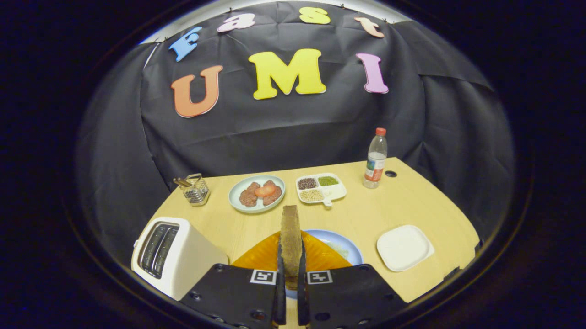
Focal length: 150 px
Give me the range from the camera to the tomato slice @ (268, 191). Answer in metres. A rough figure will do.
It's about 0.49 m away.
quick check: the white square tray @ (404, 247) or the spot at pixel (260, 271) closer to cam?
The nearer one is the spot at pixel (260, 271).
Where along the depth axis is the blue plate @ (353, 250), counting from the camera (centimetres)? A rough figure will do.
Its depth is about 25 cm.
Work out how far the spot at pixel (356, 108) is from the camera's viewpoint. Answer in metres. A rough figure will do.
It's 0.69 m away.
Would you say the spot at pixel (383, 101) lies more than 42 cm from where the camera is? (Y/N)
Y
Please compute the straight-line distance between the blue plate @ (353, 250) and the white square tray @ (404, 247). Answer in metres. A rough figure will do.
Straight line: 0.14 m.
